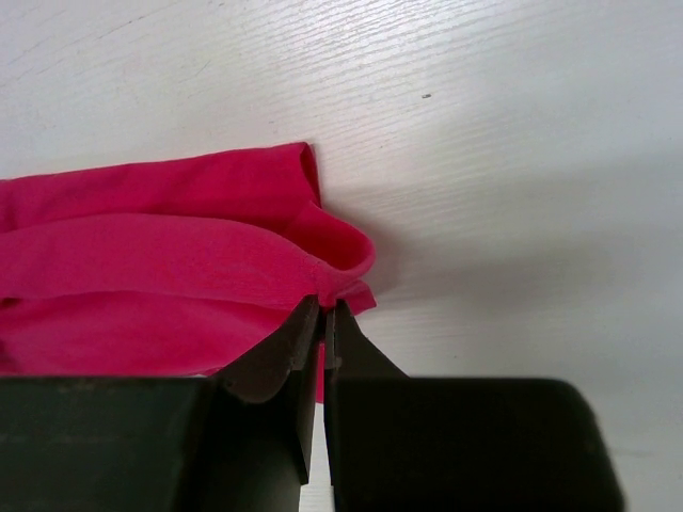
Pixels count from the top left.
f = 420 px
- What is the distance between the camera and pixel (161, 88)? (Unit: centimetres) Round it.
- 25 cm from the camera.
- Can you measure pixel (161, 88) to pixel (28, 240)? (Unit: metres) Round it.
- My estimate is 0.15 m.
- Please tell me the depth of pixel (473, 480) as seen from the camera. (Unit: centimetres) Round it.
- About 3 cm from the camera.
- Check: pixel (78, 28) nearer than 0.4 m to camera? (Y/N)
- Y.
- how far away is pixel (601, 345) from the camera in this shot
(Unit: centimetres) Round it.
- Roughly 23 cm.
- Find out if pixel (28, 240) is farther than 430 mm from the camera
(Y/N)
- N.
